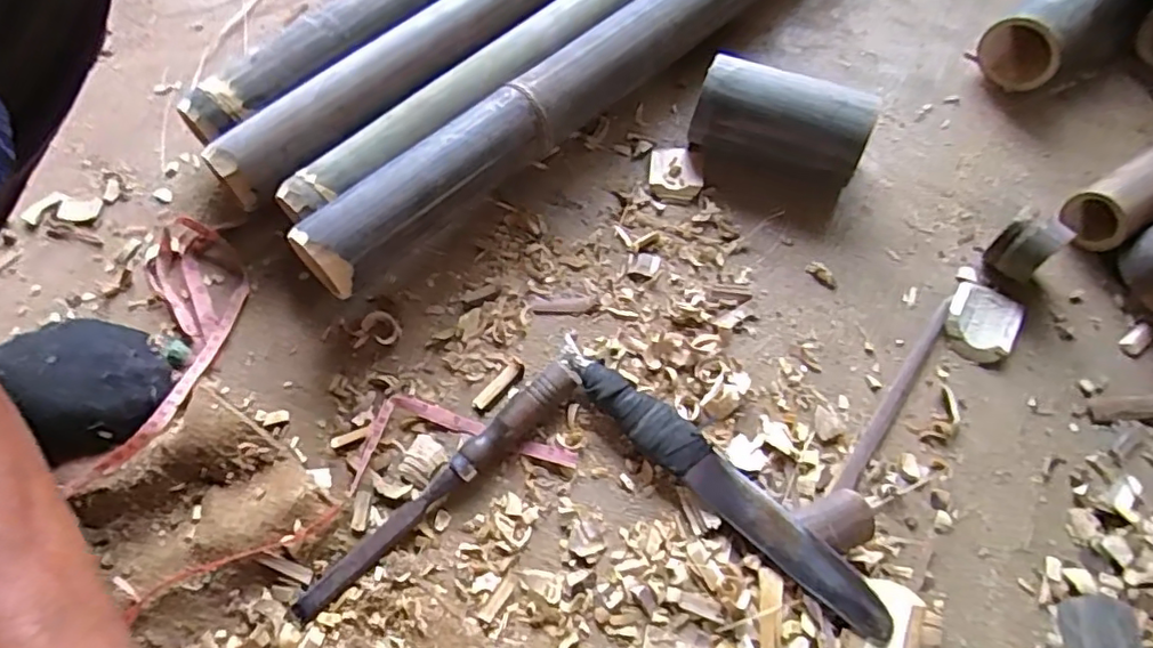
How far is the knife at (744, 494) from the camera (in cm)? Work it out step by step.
Opposite edges: (580, 366), (893, 631)
Real size across the view: about 28.7 cm
Apparent size = sqrt((893 - 580)^2 + (631 - 366)^2) = 410 px
Focal length: about 640 px
Distance from the camera = focal length * real size / apparent size = 640 * 28.7 / 410 = 44.8 cm
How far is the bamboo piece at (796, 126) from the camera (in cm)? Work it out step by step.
Opposite edges: (698, 98), (867, 144)
Real size across the view: about 15.0 cm
Apparent size = sqrt((867 - 698)^2 + (144 - 98)^2) = 175 px
Distance from the camera = focal length * real size / apparent size = 640 * 15.0 / 175 = 54.9 cm
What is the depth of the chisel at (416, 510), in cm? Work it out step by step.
Opposite edges: (302, 621), (572, 369)
Real size across the view: about 25.8 cm
Apparent size = sqrt((572 - 302)^2 + (621 - 369)^2) = 369 px
Distance from the camera = focal length * real size / apparent size = 640 * 25.8 / 369 = 44.7 cm
